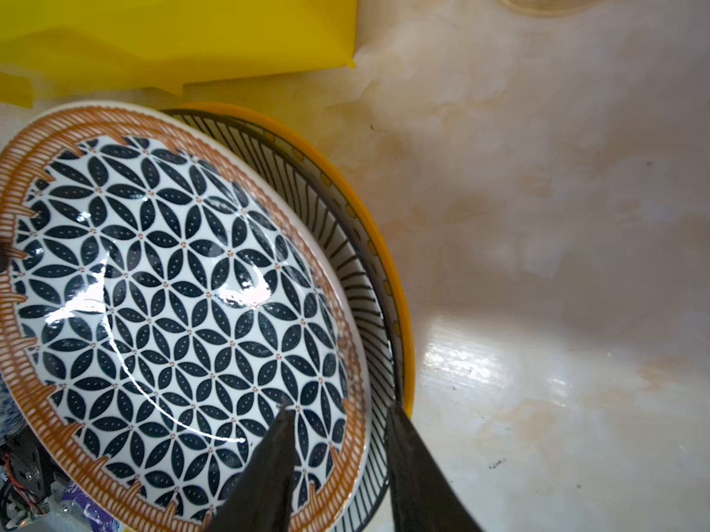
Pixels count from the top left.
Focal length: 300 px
Prompt: What's the camera depth reading for point (531, 67) in centimetres? Number only.
Response: 11.2

Prompt: Can you tell how far point (108, 397) is from the camera in centimetres? Number only.
Response: 16.8

Prompt: Let me know the depth of point (426, 162). [centimetres] Number only.
Response: 13.1

